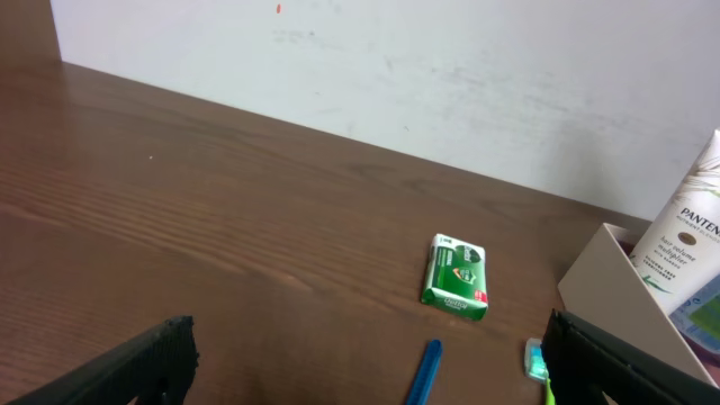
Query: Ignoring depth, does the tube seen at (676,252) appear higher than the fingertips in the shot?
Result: Yes.
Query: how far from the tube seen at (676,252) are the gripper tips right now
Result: 32.4 centimetres.
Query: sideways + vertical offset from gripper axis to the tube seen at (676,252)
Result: 25.6 centimetres to the right, then 9.3 centimetres down.
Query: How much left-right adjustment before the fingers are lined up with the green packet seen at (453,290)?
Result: 8.2 centimetres to the right.
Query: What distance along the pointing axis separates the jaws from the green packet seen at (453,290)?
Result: 19.0 centimetres.
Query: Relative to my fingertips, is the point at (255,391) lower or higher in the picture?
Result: Lower.
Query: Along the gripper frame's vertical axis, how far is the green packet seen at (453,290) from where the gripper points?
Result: 14.3 centimetres down.
